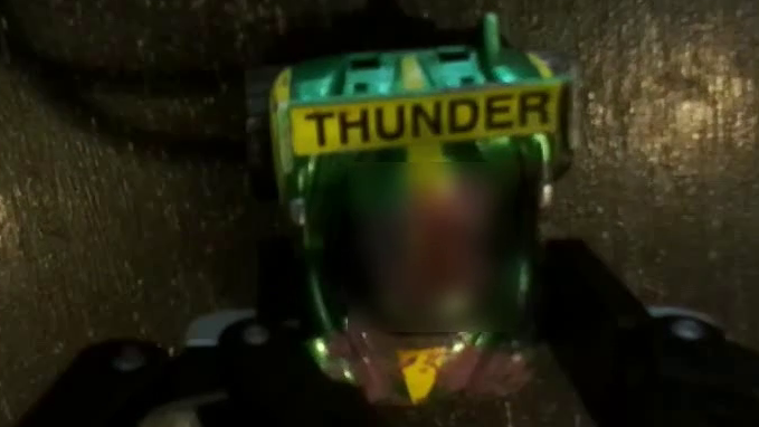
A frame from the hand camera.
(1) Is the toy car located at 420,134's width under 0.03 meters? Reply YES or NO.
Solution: NO
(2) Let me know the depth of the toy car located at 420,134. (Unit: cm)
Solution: Maybe 14.4 centimeters.
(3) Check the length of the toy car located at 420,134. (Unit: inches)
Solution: Around 2.8 inches long.
